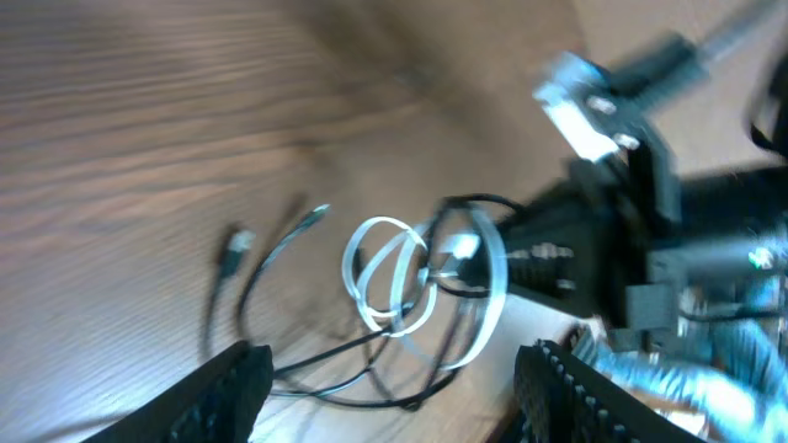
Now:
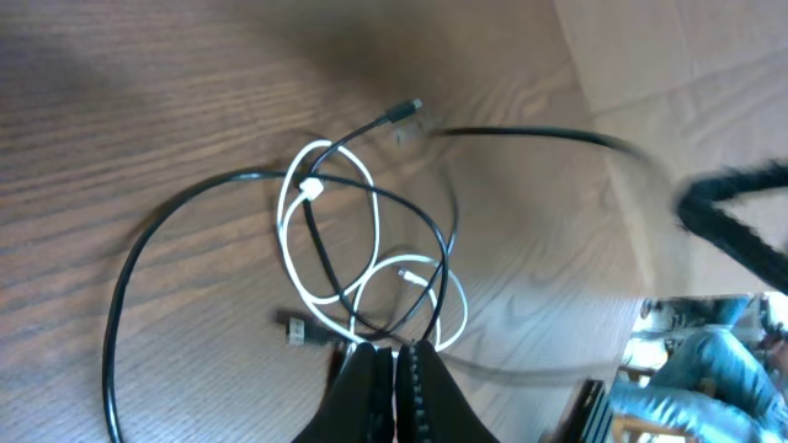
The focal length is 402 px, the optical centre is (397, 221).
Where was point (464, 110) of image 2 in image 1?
[464, 59]
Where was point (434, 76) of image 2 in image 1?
[435, 26]
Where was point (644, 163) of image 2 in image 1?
hidden
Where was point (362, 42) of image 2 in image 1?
out of view
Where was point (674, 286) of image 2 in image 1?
hidden
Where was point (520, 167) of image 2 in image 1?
[518, 118]
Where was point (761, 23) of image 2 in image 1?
out of view
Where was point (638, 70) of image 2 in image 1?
[646, 31]
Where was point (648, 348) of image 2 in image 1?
hidden
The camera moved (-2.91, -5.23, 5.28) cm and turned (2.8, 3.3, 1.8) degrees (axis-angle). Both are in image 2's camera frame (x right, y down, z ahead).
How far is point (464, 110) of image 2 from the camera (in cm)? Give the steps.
Match in image 1: (464, 59)
Lens distortion: small
With the camera's turn undone = (464, 59) rotated by (-2.8, -3.3, -1.8) degrees = (435, 81)
Parallax in x = 435 − 464 = -29 px
Pixels from centre = 435 − 397 = 38 px
Depth = (focal length × move right − pixels from centre × move ahead) / parallax = (402 × (-2.91) − 38 × 5.28) / (-29) = (-1169.82 − 200.64) / (-29) = -1370.46 / (-29) = 47.3 cm
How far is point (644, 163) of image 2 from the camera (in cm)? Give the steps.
Match in image 1: hidden, so can't triangulate
Estimated depth ≈ 74.7 cm
